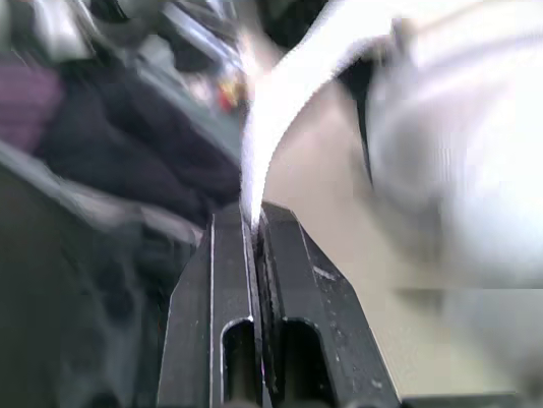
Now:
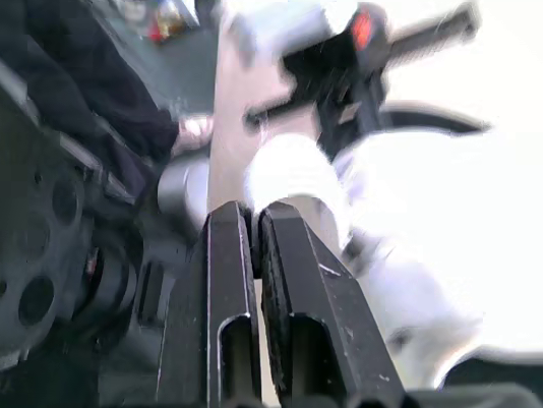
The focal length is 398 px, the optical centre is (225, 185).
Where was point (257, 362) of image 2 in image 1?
on the gripper
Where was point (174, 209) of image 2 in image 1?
hidden
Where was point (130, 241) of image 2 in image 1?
hidden
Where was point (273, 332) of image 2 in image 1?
on the gripper
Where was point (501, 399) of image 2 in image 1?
on the gripper
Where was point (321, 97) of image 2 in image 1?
moved
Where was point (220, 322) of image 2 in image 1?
on the gripper
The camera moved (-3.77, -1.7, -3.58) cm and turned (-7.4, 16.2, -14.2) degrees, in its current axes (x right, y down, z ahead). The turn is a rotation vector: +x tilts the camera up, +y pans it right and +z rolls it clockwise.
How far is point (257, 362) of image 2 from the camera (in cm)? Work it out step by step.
In image 1: it moves with the camera, so can't triangulate
Depth ≈ 6.3 cm
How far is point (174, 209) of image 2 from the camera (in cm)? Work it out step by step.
In image 1: hidden, so can't triangulate
Depth ≈ 43.1 cm
